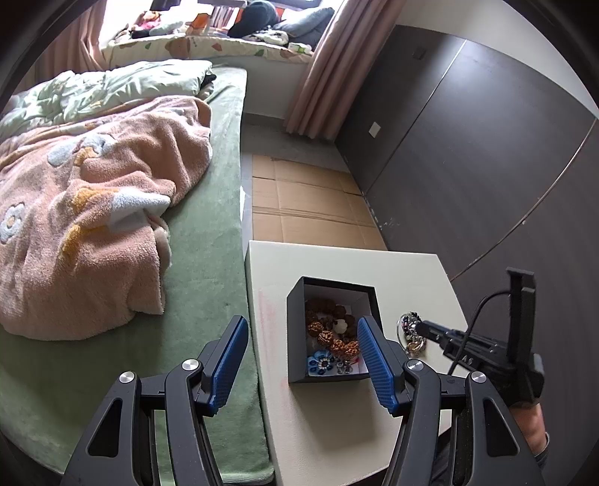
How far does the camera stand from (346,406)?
0.774 feet

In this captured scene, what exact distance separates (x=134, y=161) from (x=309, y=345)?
1.161ft

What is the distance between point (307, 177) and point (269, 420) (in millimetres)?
1240

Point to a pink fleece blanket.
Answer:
[85,224]

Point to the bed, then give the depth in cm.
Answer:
[209, 261], 29.0 cm

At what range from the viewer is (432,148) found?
822 mm

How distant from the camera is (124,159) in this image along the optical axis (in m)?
0.240

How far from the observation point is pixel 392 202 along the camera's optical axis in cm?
109.7

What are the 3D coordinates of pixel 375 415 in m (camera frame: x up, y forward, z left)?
(-0.203, 0.237, -0.096)

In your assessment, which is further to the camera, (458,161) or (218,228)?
(458,161)

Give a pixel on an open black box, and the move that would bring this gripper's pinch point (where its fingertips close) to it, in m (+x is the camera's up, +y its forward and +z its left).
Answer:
[295, 336], offset (-0.049, 0.112, 0.006)

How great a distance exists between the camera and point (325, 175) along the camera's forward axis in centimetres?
134.2

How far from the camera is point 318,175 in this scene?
1.316 meters

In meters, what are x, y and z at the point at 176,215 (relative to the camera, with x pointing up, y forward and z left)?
(0.068, 0.310, 0.191)

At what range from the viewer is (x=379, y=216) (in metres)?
1.191

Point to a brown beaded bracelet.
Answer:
[333,332]

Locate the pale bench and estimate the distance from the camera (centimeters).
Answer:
(336, 410), 23.0 centimeters

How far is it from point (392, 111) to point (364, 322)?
1369mm

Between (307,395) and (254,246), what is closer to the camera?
(307,395)

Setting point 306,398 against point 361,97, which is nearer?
point 306,398

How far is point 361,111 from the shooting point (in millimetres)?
1318

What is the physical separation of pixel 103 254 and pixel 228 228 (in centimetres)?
19.7
